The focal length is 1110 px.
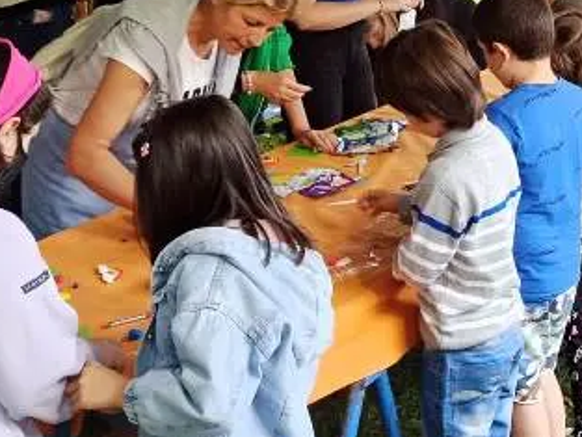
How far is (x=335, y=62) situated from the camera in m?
4.05

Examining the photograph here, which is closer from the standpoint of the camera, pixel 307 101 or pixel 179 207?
pixel 179 207

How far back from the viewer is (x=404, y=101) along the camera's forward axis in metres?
2.09

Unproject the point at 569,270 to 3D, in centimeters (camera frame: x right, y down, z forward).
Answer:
(62, 12, 242)

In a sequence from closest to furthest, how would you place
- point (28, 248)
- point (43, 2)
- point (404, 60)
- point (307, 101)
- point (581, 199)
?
point (28, 248) → point (404, 60) → point (581, 199) → point (307, 101) → point (43, 2)

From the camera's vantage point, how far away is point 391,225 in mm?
2465

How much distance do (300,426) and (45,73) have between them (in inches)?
45.7

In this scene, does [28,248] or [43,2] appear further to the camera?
[43,2]

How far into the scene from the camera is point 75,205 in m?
2.59

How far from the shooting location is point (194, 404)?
1.60 m

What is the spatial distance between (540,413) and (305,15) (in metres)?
1.56

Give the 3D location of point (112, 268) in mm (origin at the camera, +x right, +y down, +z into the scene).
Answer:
(-344, 96, 2256)

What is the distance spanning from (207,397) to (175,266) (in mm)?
188

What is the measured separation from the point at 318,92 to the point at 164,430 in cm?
252

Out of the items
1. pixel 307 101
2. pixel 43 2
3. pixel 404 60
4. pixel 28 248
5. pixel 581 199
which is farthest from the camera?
pixel 43 2

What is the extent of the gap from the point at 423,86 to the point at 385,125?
1245 millimetres

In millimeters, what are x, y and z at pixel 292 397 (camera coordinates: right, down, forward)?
(6, 269, 1711)

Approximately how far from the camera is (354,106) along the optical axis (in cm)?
422

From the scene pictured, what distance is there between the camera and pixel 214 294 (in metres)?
1.58

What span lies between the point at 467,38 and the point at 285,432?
2.83m

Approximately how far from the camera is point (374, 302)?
2111 millimetres

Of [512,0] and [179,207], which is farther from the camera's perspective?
[512,0]

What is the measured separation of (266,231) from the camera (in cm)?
166
